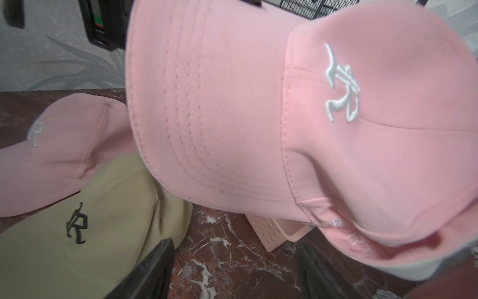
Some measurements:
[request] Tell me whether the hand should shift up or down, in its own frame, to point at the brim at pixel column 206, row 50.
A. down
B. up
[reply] B. up
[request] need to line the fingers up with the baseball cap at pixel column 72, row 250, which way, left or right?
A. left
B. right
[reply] A. left
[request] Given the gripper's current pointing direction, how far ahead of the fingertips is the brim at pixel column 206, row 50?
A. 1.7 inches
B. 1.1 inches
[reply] B. 1.1 inches
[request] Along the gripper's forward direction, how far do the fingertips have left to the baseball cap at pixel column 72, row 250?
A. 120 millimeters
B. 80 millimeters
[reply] B. 80 millimeters
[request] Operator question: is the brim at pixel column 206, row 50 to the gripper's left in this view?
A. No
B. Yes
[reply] B. Yes
